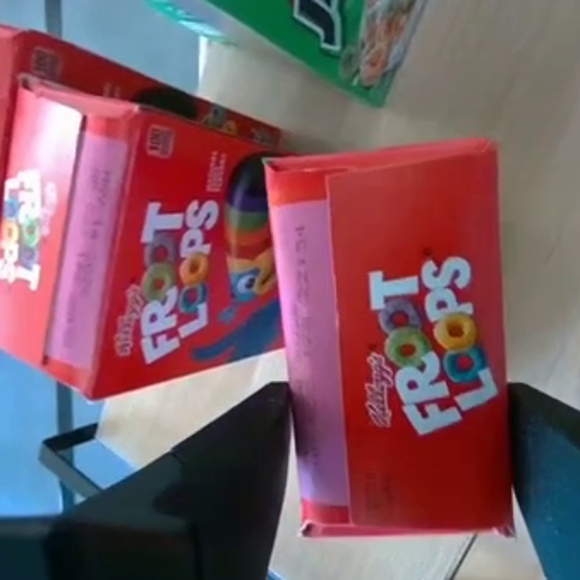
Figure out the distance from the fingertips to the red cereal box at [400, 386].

approx. 1.6 centimetres

